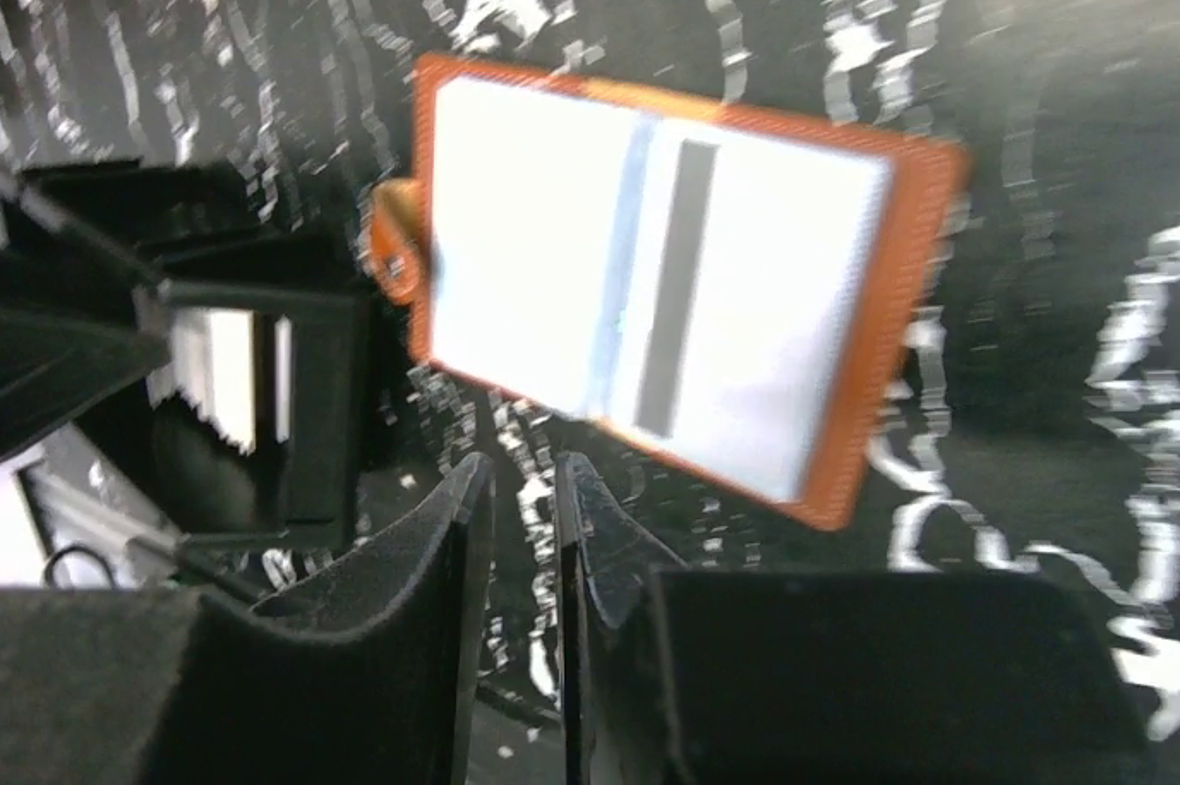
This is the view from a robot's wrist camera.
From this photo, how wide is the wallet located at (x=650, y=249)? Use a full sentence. The real width of the wallet located at (x=650, y=249) is roughly 10.0 centimeters.
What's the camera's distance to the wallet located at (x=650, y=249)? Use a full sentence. From the lens, the wallet located at (x=650, y=249) is about 20.5 centimeters away.
